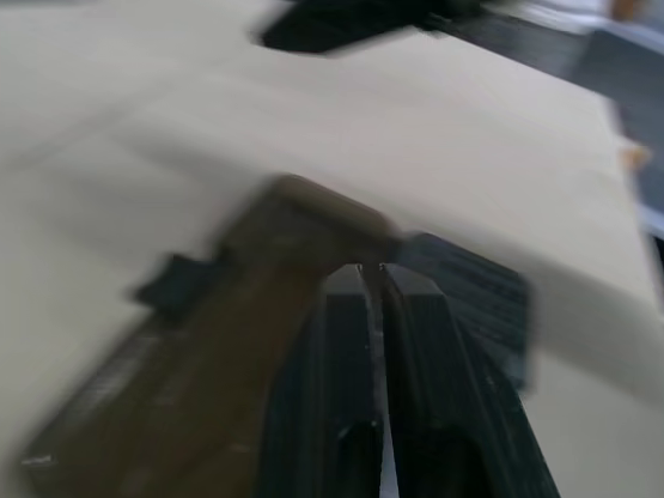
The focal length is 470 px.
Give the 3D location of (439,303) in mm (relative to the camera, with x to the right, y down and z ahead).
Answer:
(17, 9, 75)

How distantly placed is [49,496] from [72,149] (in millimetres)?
197

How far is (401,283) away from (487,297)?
0.192 metres

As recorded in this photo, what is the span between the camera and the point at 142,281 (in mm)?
208

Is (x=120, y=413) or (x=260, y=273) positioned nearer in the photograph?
(x=120, y=413)

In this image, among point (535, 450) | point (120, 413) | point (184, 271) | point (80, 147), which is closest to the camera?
point (535, 450)

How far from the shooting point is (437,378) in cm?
6.3

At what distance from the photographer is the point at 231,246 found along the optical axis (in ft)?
0.771

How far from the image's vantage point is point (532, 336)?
26.0 centimetres

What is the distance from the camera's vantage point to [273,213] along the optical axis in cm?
26.8

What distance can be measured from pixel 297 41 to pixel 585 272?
0.255m

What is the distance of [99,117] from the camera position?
30.0cm

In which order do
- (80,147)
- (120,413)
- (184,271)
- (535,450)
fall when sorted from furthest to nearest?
(80,147) → (184,271) → (120,413) → (535,450)

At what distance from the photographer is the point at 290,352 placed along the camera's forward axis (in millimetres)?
70

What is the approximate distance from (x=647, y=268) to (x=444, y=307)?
36.2 cm

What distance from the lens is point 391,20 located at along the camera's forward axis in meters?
0.182

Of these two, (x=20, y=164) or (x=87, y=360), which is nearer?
(x=87, y=360)

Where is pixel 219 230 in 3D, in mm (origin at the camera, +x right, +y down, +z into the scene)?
(-59, -10, 247)

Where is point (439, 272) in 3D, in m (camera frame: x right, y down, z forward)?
(0.059, 0.013, 0.260)

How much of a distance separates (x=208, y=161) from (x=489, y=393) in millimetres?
262

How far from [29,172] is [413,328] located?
0.254 metres

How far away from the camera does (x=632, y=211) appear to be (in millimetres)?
424

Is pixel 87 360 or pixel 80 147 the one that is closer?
pixel 87 360
